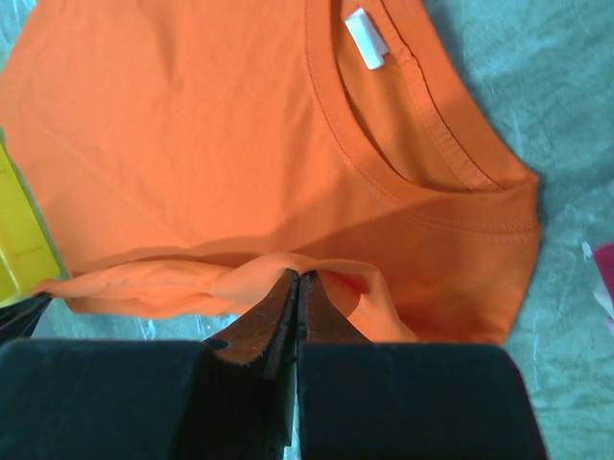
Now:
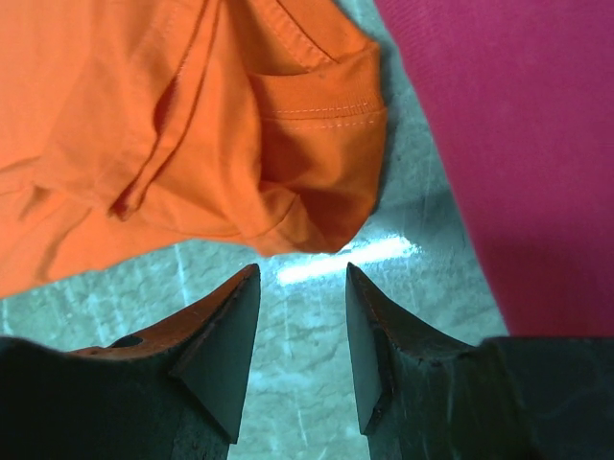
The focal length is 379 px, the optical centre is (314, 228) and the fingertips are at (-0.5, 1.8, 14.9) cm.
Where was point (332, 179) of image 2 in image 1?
[483, 279]
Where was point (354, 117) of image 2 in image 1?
[510, 234]
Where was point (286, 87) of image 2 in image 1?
[451, 202]
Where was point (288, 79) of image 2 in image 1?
[453, 196]
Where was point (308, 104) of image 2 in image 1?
[470, 219]
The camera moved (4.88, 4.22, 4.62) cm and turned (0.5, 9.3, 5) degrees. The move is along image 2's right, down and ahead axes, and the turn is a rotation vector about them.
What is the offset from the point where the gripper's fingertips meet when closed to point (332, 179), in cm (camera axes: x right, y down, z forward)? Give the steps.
In image 1: (483, 279)
Lens distortion: small
Corrected for the turn = (483, 279) rotated by (-0.5, -9.3, -5) degrees = (417, 268)
Shift in y = 268 - 179 = 89 px
Pixels from centre = 268 - 228 = 40 px
Depth = (focal length × move down - pixels from centre × move ahead) / shift = (379 × 4.22 - 40 × 4.62) / 89 = (1599.38 - 184.8) / 89 = 1414.58 / 89 = 15.9 cm
Right of the camera = (x - centre x) × depth / focal length = (332 - 314) × 15.9 / 379 = 0.8 cm
Down from the camera = (y - centre y) × depth / focal length = (179 - 228) × 15.9 / 379 = -2.1 cm
From the fingertips = (right, down, depth) - fingertips = (0.8, -2.1, 15.9) - (-0.5, 1.8, 14.9) = (1.3, -3.9, 1.0) cm
Would closing now pinch that exact spot? no
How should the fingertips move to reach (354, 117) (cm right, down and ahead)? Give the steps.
In image 1: (510, 234)
Lens distortion: small
Corrected for the turn = (510, 234) rotated by (-0.5, -9.3, -5) degrees = (437, 223)
Shift in y = 223 - 117 = 106 px
Pixels from centre = 223 - 228 = -5 px
Depth = (focal length × move down - pixels from centre × move ahead) / shift = (379 × 4.22 - (-5) × 4.62) / 106 = (1599.38 - (-23.1)) / 106 = 1622.48 / 106 = 15.3 cm
Right of the camera = (x - centre x) × depth / focal length = (354 - 314) × 15.3 / 379 = 1.6 cm
Down from the camera = (y - centre y) × depth / focal length = (117 - 228) × 15.3 / 379 = -4.5 cm
From the fingertips = (right, down, depth) - fingertips = (1.6, -4.5, 15.3) - (-0.5, 1.8, 14.9) = (2.1, -6.3, 0.4) cm
Would closing now pinch that exact spot? no
